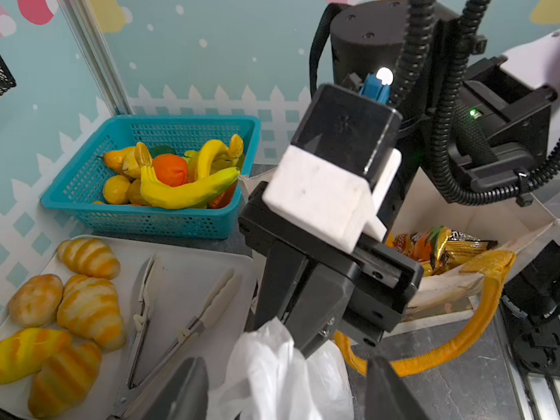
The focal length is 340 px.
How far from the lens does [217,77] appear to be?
2.200 ft

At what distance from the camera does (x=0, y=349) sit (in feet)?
1.581

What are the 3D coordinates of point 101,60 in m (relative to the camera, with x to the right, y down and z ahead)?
(-0.362, -0.285, 0.668)

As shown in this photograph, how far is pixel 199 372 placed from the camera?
9.2cm

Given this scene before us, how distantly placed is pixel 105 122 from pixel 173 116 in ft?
0.486

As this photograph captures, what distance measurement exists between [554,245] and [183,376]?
1.500 feet

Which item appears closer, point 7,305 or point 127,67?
point 7,305

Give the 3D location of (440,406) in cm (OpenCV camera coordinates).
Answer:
(19.8, 22.4, 43.0)

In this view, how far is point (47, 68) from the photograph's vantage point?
1.913 feet

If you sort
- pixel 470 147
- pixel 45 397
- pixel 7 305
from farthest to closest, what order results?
pixel 7 305 → pixel 45 397 → pixel 470 147

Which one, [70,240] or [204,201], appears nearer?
[204,201]

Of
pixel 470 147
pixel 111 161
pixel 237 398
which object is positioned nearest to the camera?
pixel 237 398

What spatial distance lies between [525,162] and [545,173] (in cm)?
1.3

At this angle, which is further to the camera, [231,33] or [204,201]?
[231,33]

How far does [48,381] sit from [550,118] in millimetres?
584

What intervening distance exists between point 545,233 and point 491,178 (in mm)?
173

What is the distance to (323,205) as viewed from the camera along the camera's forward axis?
0.107 metres

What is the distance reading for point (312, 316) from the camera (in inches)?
6.37

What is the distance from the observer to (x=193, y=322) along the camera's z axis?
1.614 feet

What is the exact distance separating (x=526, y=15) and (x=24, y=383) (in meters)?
0.895

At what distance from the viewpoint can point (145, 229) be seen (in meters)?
0.621

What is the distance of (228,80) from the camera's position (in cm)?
67.2

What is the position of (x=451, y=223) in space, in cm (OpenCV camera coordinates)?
(23.6, 1.6, 46.1)
